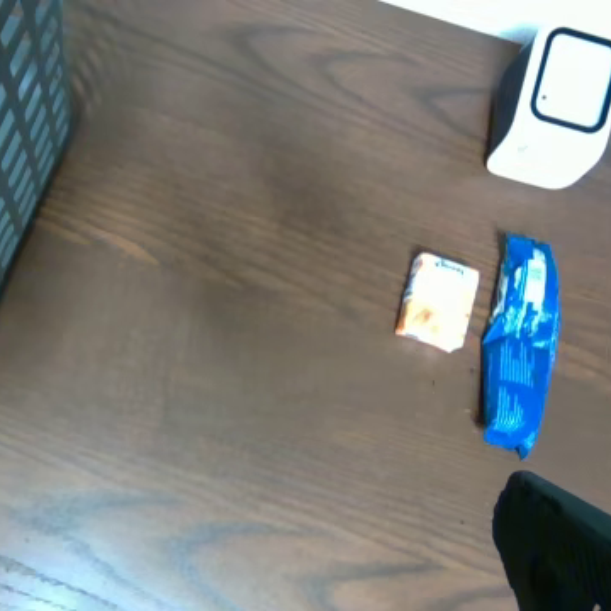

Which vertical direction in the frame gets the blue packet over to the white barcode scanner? up
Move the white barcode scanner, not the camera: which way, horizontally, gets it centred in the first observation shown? left
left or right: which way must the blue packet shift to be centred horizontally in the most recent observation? left
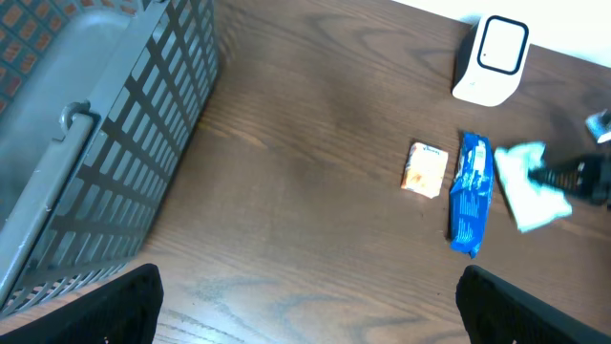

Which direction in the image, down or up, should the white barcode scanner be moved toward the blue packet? down
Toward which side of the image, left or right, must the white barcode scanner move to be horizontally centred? left
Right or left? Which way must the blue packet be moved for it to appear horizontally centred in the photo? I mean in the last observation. left
